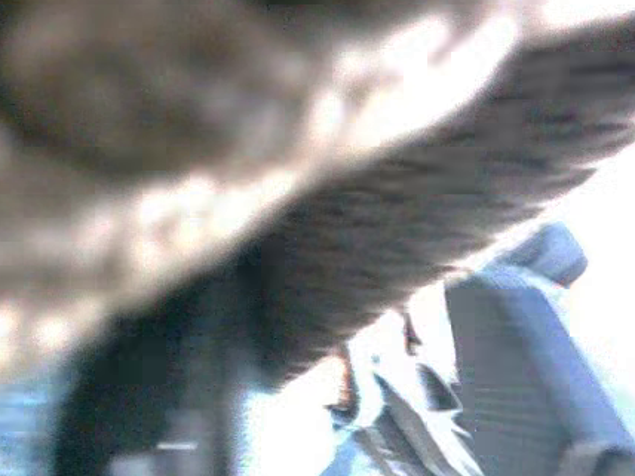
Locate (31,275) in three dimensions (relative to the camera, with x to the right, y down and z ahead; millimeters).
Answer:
(-24, 3, 48)

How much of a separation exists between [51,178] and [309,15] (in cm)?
2.5

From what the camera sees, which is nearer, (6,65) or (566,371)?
(6,65)

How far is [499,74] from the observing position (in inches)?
2.48

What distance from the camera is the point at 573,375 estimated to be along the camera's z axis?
6.7 cm

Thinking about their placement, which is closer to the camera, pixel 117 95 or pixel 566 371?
pixel 117 95

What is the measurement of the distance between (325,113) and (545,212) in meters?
0.028

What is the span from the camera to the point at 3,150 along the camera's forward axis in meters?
0.046

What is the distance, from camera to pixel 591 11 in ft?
0.196

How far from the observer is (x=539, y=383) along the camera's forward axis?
0.068 m

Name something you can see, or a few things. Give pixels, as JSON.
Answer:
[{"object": "woven strap", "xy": [433, 221]}]

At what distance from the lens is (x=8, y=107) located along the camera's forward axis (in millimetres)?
46

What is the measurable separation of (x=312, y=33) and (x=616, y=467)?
0.053 metres

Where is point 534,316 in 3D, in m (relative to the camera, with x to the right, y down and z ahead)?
(0.027, 0.010, 0.073)

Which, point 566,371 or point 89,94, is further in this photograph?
point 566,371

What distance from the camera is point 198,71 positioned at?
48 millimetres

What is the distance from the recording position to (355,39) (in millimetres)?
49

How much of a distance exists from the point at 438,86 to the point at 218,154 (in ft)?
0.070
